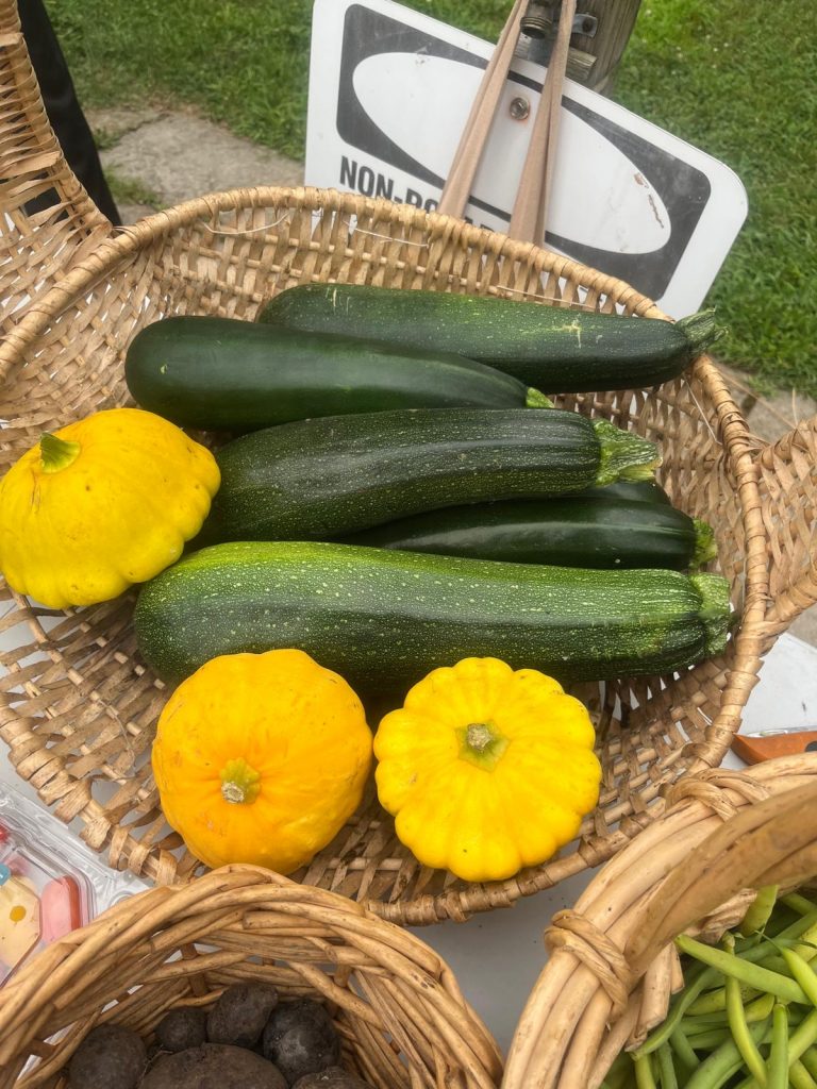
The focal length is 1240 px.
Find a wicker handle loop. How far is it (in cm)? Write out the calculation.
Location: (593, 954)
Edge pixels: (555, 914), (629, 997)
Span in pixels = √((629 − 555)² + (997 − 914)²) = 111 px
Physical span ≈ 3.6 cm
Distance from the camera = focal length × physical span ÷ span in pixels = 1240 × 3.6 ÷ 111 = 40.2 cm
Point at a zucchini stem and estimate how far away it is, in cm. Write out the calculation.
Location: (713, 610)
Edge pixels: (710, 575), (719, 653)
Span in pixels = √((719 − 710)² + (653 − 575)²) = 79 px
Physical span ≈ 3.7 cm
Distance from the camera = focal length × physical span ÷ span in pixels = 1240 × 3.7 ÷ 79 = 58.1 cm
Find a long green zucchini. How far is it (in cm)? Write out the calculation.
Location: (421, 610)
Edge pixels: (138, 602), (727, 624)
Span in pixels = √((727 − 138)² + (624 − 602)²) = 589 px
Physical span ≈ 27.5 cm
Distance from the camera = focal length × physical span ÷ span in pixels = 1240 × 27.5 ÷ 589 = 57.9 cm
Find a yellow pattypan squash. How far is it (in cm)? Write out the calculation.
Location: (486, 769)
Edge pixels: (377, 788), (590, 747)
Span in pixels = √((590 − 377)² + (788 − 747)²) = 217 px
Physical span ≈ 9.1 cm
Distance from the camera = focal length × physical span ÷ span in pixels = 1240 × 9.1 ÷ 217 = 52.0 cm
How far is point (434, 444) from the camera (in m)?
0.607
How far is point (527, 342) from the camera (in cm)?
67.2
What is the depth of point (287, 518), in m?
0.621
